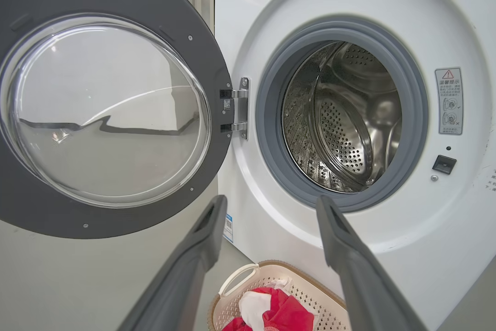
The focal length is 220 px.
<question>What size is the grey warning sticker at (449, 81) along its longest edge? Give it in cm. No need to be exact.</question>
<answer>8 cm.</answer>
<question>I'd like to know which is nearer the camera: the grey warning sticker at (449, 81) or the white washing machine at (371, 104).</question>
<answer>The grey warning sticker.</answer>
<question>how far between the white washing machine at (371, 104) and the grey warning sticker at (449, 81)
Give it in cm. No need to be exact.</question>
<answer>42 cm.</answer>
